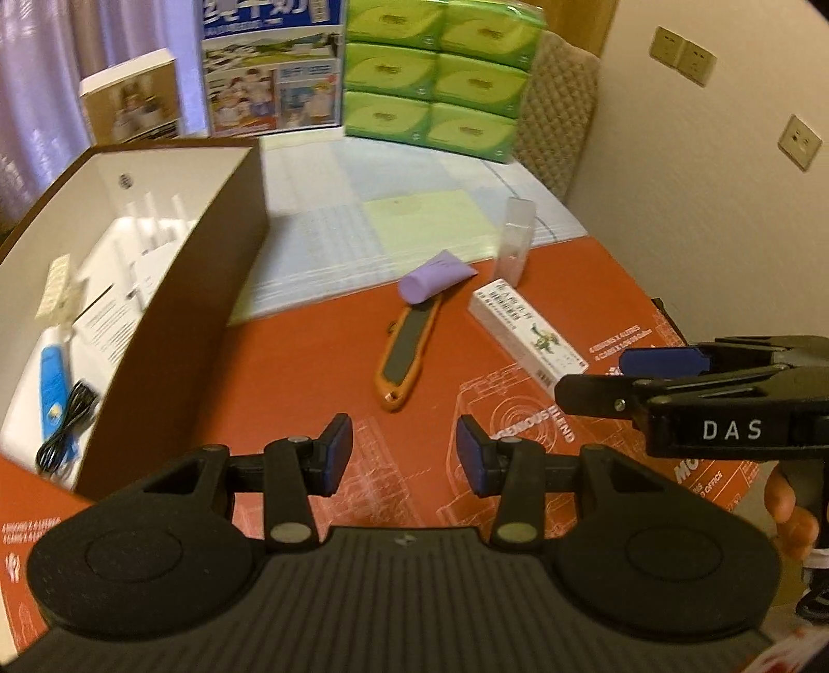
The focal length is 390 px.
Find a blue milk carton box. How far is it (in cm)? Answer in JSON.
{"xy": [272, 68], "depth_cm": 45.6}
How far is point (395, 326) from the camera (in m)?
0.340
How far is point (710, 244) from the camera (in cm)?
67.1
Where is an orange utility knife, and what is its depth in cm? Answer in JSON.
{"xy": [407, 357], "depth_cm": 31.8}
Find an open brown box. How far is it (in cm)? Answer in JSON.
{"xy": [197, 311], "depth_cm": 26.8}
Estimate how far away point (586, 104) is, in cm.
76.3
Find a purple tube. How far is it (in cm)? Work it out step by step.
Location: (434, 277)
Endpoints: (426, 262), (442, 291)
Apparent size = sqrt((442 - 426)**2 + (291 - 262)**2) = 33 px
True size ~ 3.1 cm
Distance = focal length * true size / apparent size = 390 * 3.1 / 33 = 36.6 cm
